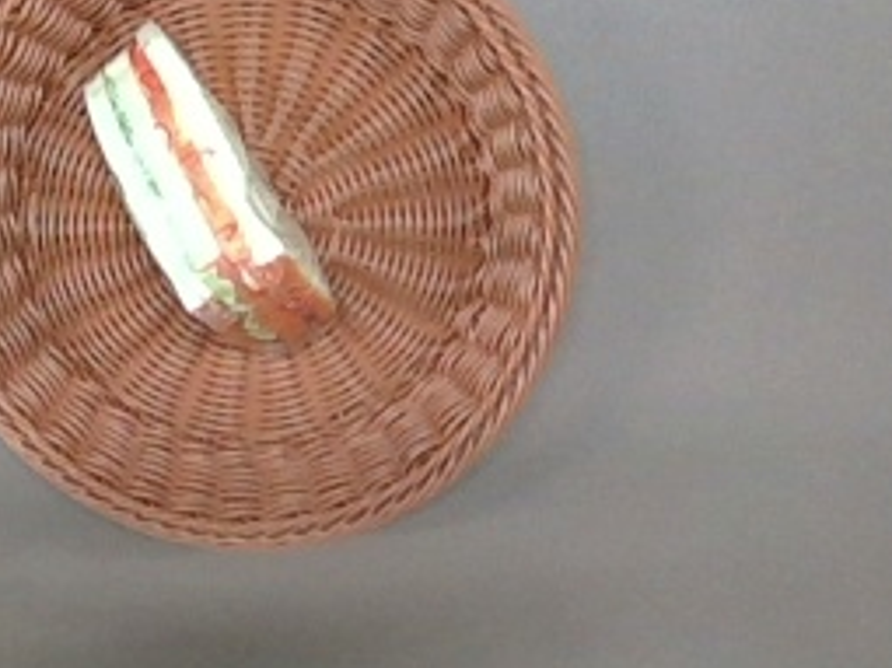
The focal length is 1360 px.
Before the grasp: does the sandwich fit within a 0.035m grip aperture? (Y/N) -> N
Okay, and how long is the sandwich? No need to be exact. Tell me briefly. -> It comes to about 0.15m.
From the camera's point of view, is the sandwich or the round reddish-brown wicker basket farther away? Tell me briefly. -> The farther one is the round reddish-brown wicker basket.
